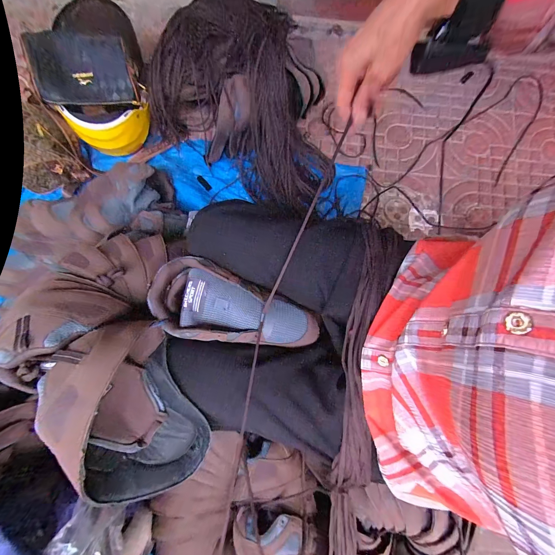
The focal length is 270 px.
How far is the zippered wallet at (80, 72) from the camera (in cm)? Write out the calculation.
Edges: (29, 67), (131, 67)
Physical size ≈ 24.2 cm
Size in the image = 131 − 29 = 102 px
Depth = focal length × physical size ÷ size in the image = 270 × 24.2 ÷ 102 = 64.1 cm
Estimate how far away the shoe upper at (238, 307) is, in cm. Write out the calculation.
Edges: (160, 268), (311, 344)
Physical size ≈ 23.6 cm
Size in the image = √((311 − 160)² + (344 − 268)²) = 169 px
Depth = focal length × physical size ÷ size in the image = 270 × 23.6 ÷ 169 = 37.7 cm
